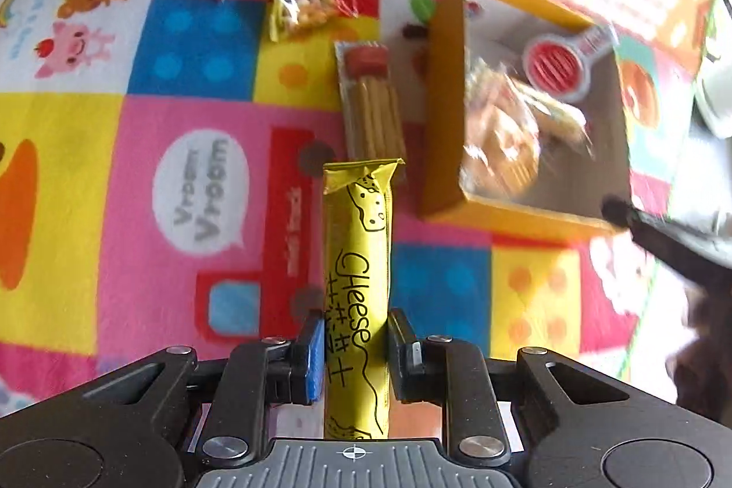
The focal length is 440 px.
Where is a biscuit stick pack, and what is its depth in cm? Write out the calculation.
Position in the image: (371, 104)
Endpoints: (341, 106), (397, 100)
Size in pixels = sqrt((397 - 341)^2 + (106 - 100)^2) = 56 px
Actual size ≈ 4.3 cm
Depth = focal length * actual size / size in pixels = 440 * 4.3 / 56 = 33.8 cm
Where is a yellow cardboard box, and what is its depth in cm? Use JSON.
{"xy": [441, 94], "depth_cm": 32.0}
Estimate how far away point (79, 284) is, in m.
0.260
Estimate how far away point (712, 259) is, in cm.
17.7
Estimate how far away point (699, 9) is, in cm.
41.1
